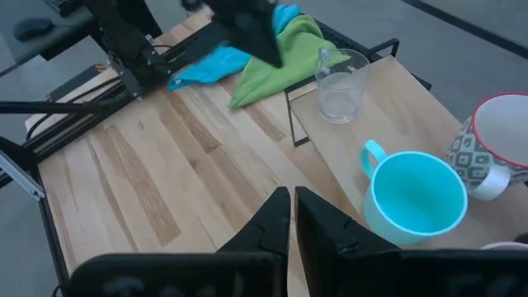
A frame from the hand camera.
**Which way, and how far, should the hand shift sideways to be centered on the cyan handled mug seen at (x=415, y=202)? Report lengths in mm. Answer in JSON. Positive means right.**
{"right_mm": 165}

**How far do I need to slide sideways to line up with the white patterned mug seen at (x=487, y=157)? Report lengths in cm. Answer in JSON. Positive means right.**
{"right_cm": 20.5}

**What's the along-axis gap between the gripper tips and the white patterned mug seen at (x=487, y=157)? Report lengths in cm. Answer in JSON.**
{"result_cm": 14.4}

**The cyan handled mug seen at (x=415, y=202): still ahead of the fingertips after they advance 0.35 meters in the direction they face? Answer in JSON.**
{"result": false}

